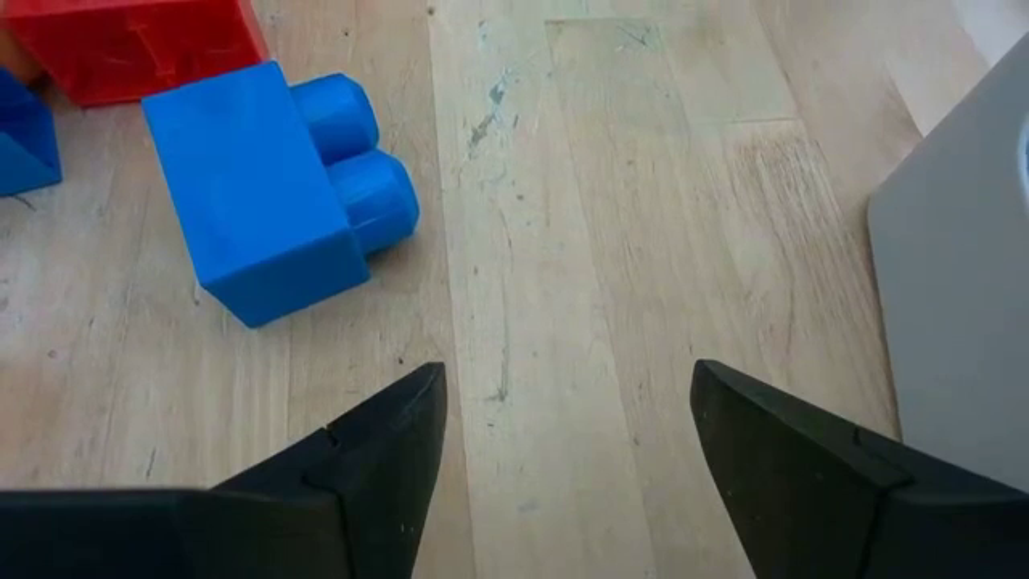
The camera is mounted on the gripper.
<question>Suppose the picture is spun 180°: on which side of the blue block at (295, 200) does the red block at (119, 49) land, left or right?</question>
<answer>Right.</answer>
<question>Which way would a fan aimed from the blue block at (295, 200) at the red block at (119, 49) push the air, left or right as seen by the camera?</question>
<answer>Left.</answer>
